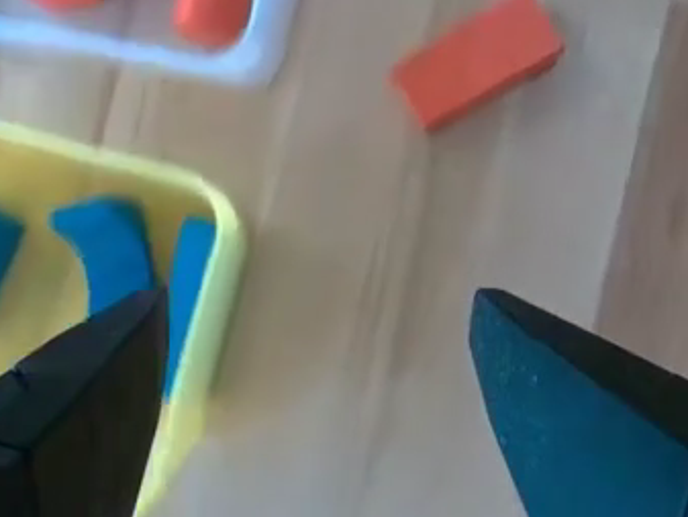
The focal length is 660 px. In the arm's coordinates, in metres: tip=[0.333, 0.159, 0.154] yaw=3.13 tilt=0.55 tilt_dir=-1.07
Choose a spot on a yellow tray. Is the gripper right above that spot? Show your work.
Yellow tray: pixel (39, 289)
Where the gripper would land: (417, 303)
Offset right in the image ≈ -0.172 m
Offset up in the image ≈ 0.006 m
Image right, in the arm's axes = (cos(yaw), sin(yaw)) = (cos(3.13), sin(3.13)) = (-1.000, 0.012)
Image up, in the arm's axes = (-sin(yaw), cos(yaw)) = (-0.012, -1.000)
Move = offset right × image right + offset up × image up = -0.172 × (-1.000, 0.012) + 0.006 × (-0.012, -1.000) = (0.172, -0.008) m
Target = tip + move = (0.333, 0.159) + (0.172, -0.008) = (0.505, 0.151) m
Distance to move = √(0.172² + (-0.008)²) = 0.172 m
Lined up (within 0.02 m)? 0.172 ≥ 0.02, so no
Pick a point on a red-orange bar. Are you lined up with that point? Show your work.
Red-orange bar: pixel (478, 60)
Where the gripper would land: (417, 303)
Offset right in the image ≈ 0.027 m
Offset up in the image ≈ 0.092 m
Image right, in the arm's axes = (cos(yaw), sin(yaw)) = (cos(3.13), sin(3.13)) = (-1.000, 0.012)
Image up, in the arm's axes = (-sin(yaw), cos(yaw)) = (-0.012, -1.000)
Move = offset right × image right + offset up × image up = 0.027 × (-1.000, 0.012) + 0.092 × (-0.012, -1.000) = (-0.028, -0.092) m
Target = tip + move = (0.333, 0.159) + (-0.028, -0.092) = (0.305, 0.067) m
Distance to move = √((-0.028)² + (-0.092)²) = 0.096 m
Lined up (within 0.02 m)? 0.096 ≥ 0.02, so no
